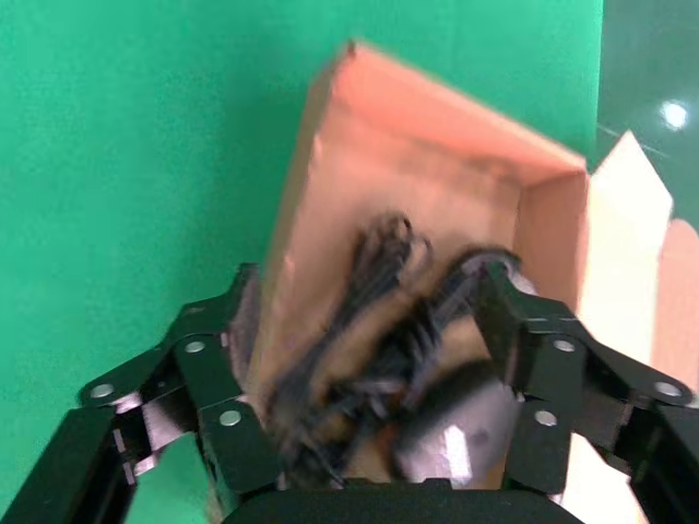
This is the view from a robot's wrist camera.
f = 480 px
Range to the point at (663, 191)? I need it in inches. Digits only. 15.6
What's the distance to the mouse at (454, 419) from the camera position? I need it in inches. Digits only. 10.3
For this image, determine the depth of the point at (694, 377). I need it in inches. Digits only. 16.8
